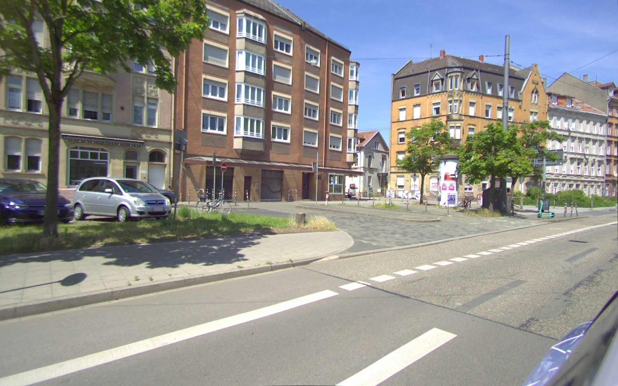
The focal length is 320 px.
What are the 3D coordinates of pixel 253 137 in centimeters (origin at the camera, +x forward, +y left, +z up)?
(2745, 440, 430)

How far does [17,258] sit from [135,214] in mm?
5091

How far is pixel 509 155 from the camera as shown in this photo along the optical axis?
62.7 ft

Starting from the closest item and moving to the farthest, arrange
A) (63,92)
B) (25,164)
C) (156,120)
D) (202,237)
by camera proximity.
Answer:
(63,92) → (202,237) → (25,164) → (156,120)

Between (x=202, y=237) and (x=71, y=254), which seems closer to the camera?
(x=71, y=254)

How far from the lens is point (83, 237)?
293 inches

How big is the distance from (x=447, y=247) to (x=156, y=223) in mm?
8831

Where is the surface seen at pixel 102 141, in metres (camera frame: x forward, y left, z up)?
(21.15, 13.37, 3.07)

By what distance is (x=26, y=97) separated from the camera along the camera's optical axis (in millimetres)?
19207

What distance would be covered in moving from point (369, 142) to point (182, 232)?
49.5 m

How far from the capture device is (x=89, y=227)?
29.0 feet

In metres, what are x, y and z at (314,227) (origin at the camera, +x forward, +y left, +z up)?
(11.05, -0.34, -1.27)

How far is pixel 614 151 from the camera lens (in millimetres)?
55805

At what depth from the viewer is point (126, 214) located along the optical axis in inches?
423

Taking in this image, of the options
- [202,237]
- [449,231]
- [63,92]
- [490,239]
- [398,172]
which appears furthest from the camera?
[398,172]

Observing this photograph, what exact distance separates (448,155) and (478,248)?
56.6 ft

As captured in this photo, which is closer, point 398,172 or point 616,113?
point 398,172

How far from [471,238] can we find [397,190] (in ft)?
132

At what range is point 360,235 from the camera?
34.6ft

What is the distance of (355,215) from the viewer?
668 inches

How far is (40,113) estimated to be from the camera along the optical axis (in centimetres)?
1963

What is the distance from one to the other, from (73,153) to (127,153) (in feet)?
13.6
